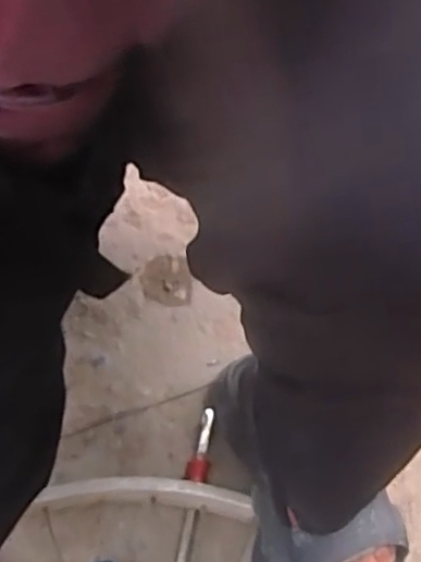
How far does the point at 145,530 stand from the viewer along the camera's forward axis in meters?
0.61

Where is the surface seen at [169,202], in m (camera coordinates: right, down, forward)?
(-0.048, -0.088, 0.848)

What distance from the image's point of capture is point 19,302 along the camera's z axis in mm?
481

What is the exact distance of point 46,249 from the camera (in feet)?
1.65

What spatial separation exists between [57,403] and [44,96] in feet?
0.70

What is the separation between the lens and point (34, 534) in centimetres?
59.2

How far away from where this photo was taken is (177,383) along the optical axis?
2.324 feet

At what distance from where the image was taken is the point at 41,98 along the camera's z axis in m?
0.40

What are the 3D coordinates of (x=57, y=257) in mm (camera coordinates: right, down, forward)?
(-109, -15, 511)

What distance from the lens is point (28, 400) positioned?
0.47m

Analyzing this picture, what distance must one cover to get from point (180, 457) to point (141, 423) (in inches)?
2.05

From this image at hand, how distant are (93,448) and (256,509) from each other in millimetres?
173

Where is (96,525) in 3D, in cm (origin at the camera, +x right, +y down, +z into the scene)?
(-10.5, 22.3, 61.6)

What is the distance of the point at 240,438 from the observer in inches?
25.00

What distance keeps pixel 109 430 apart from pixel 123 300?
6.26 inches

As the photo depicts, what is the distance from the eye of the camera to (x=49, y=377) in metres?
0.50
